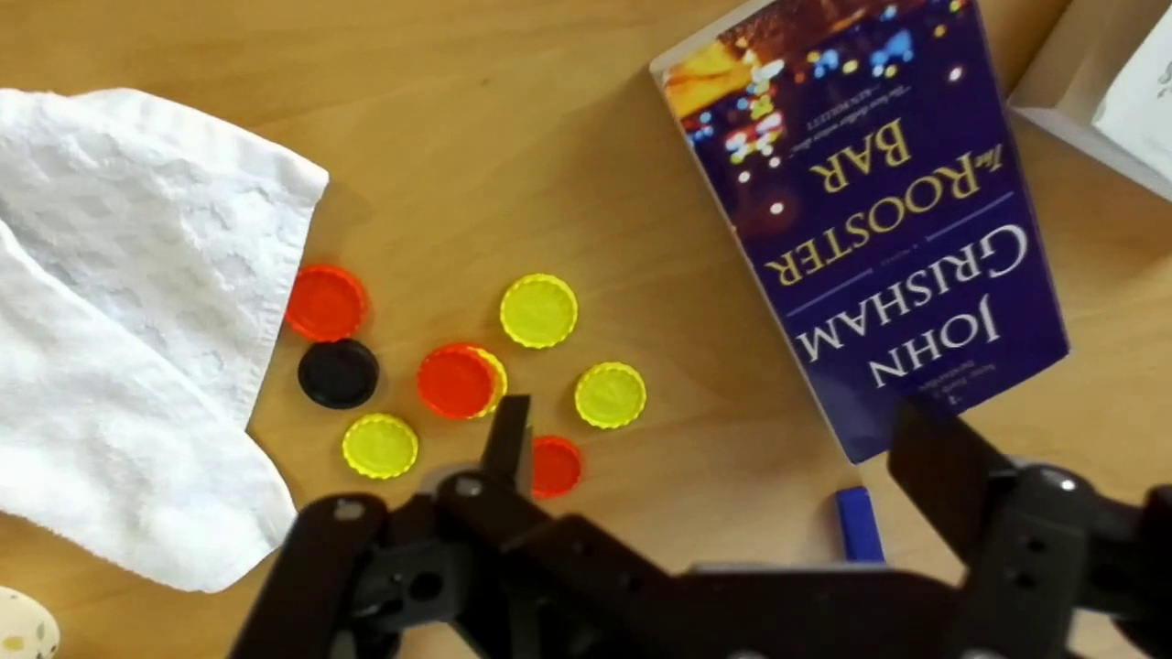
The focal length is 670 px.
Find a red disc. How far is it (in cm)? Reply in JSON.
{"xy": [555, 454], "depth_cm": 30.9}
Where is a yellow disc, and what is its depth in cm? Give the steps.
Location: (380, 442)
Endpoints: (342, 446), (417, 446)
Size in pixels = 417 - 342 = 75 px
Actual size ≈ 3.3 cm
Distance from the camera = focal length * actual size / size in pixels = 670 * 3.3 / 75 = 29.5 cm
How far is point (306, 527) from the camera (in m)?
0.104
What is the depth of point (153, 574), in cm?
29.5
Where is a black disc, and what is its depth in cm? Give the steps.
Location: (340, 364)
Endpoints: (298, 373), (378, 373)
Size in pixels = 378 - 298 = 80 px
Actual size ≈ 3.2 cm
Distance from the camera = focal length * actual size / size in pixels = 670 * 3.2 / 80 = 26.8 cm
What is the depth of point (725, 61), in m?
0.221
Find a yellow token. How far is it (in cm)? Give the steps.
Location: (538, 305)
Endpoints: (500, 311), (577, 311)
Size in pixels = 577 - 500 = 77 px
Actual size ≈ 3.2 cm
Distance from the camera = focal length * actual size / size in pixels = 670 * 3.2 / 77 = 27.8 cm
